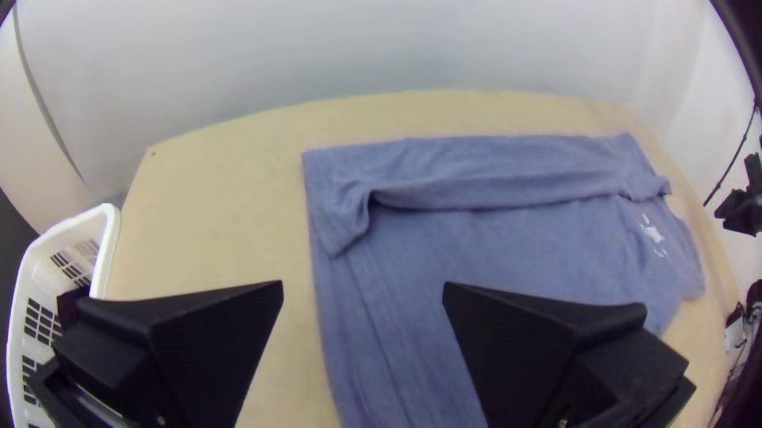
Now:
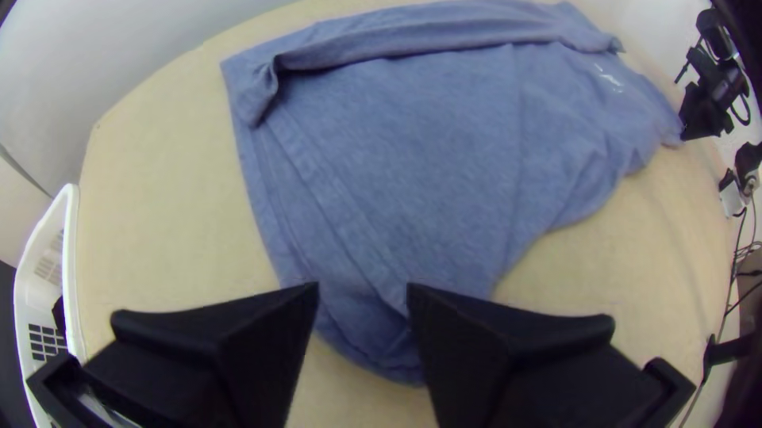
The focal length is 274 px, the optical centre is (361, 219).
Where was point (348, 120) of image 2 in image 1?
[427, 280]
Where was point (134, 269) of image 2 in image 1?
hidden
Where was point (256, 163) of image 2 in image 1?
[332, 300]
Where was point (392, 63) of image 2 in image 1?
[475, 218]
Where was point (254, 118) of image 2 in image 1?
[336, 250]
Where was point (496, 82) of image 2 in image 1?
[560, 253]
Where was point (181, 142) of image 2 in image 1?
[248, 234]
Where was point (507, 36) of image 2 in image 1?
[578, 192]
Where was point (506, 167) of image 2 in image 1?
hidden
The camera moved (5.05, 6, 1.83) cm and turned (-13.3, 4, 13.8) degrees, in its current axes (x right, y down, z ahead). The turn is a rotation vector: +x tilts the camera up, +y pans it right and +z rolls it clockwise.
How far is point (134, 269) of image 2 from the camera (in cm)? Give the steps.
Same point in image 1: hidden, so can't triangulate
Estimated depth: about 16.5 cm
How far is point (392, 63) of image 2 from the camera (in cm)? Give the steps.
Same point in image 1: (475, 218)
Lens distortion: too large to triangulate
Estimated depth: about 21.3 cm
